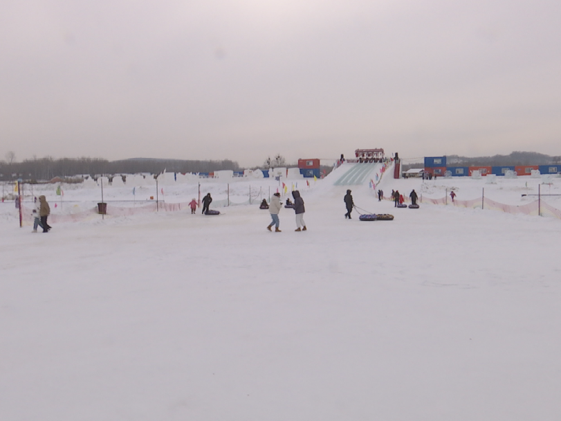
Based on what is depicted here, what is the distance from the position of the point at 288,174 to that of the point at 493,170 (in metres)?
35.4

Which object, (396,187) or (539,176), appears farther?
(539,176)

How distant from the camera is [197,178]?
235 feet

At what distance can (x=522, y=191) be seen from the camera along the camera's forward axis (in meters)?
43.7

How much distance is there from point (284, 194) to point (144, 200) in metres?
14.2

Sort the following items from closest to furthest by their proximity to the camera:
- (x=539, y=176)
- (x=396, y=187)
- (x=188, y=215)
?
(x=188, y=215) → (x=396, y=187) → (x=539, y=176)

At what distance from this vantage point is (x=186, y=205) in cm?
3307

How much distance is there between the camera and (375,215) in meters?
20.4

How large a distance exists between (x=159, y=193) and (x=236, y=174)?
73.2ft

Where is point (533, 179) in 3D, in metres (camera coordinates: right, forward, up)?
(32.29, 58.68, 3.93)

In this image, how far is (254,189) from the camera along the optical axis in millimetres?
52738

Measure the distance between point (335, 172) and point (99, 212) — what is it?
4633 centimetres

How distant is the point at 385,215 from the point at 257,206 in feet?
41.4

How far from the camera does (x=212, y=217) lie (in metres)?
23.0

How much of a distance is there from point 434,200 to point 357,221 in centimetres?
1412

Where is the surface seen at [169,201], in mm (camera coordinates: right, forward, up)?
(-10739, 43288, 903)

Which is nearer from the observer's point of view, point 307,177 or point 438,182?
point 438,182

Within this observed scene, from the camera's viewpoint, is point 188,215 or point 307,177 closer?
point 188,215

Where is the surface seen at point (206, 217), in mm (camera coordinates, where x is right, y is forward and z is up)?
(-3884, 23445, -344)

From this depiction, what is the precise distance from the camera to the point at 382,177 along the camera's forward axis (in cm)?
5778

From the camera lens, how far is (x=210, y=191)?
54.6 meters

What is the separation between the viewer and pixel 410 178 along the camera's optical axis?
60489mm

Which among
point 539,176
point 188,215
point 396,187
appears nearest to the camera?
point 188,215
